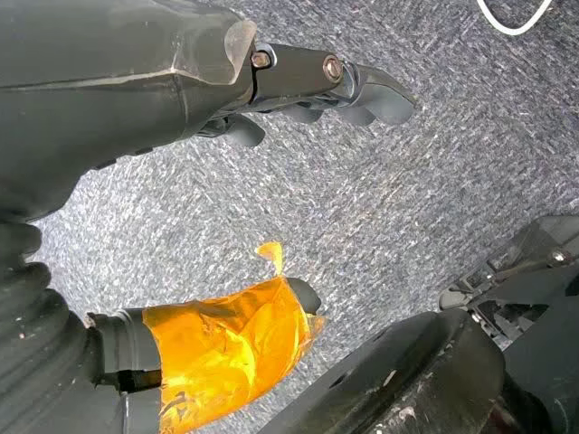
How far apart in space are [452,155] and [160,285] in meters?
0.69

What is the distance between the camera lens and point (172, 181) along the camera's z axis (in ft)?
2.80

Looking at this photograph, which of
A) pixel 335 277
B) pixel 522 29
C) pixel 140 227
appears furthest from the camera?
pixel 140 227

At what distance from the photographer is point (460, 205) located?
1.824 ft

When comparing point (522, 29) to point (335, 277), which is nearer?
point (522, 29)

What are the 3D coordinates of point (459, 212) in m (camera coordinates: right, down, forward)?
(0.249, -0.007, 0.558)

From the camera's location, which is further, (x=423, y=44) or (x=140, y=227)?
(x=140, y=227)

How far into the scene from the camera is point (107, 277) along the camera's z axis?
3.321 feet

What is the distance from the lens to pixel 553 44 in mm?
478

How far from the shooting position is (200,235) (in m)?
0.83

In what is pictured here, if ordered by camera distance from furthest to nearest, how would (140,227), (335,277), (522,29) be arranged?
(140,227), (335,277), (522,29)

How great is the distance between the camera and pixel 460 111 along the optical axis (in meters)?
0.54

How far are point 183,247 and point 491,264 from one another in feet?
2.00

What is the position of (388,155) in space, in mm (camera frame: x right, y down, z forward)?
(155, -95, 604)

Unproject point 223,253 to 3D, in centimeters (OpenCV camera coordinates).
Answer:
(-13.2, 7.4, 79.8)

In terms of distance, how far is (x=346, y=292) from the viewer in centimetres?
66.6

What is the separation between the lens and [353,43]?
2.009 feet

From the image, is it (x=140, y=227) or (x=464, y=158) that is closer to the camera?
(x=464, y=158)

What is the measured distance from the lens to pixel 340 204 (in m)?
0.66

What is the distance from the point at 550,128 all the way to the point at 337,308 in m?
0.42

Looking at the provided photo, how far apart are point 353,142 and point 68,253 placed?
87.8 cm

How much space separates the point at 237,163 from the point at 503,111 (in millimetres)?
461
